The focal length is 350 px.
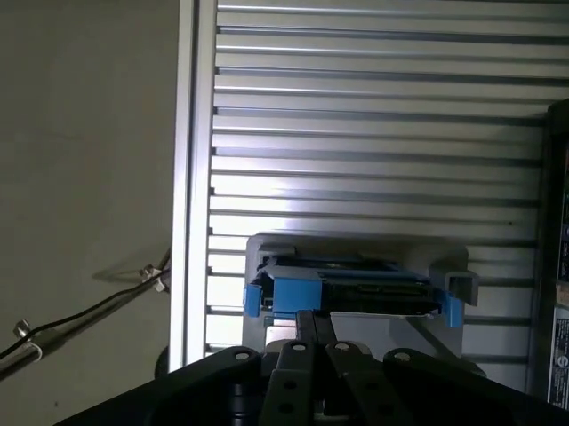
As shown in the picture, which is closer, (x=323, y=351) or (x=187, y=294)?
(x=323, y=351)

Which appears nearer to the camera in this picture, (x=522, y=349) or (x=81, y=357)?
(x=522, y=349)

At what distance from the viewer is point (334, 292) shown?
0.642 feet

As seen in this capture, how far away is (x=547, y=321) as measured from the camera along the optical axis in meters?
0.333

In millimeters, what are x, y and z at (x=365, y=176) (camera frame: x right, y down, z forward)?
(81, -41, 348)

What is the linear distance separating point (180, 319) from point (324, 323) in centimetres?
24.3

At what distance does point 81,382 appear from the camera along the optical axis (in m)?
1.161

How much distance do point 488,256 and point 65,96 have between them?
1.311m

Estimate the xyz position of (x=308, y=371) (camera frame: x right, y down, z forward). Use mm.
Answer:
(6, 42, 95)

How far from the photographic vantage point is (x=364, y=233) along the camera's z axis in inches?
13.71

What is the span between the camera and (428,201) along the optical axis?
1.141 ft

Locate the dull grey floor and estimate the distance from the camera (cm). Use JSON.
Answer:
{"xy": [80, 133], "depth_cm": 115.5}

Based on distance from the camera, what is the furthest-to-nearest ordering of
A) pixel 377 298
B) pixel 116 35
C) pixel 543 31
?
pixel 116 35 → pixel 543 31 → pixel 377 298

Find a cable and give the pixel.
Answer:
(80,314)

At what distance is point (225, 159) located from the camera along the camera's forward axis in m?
0.352

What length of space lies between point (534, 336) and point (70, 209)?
4.138 ft

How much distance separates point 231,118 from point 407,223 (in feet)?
0.669

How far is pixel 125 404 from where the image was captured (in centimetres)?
8.0

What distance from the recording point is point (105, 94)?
1.151m
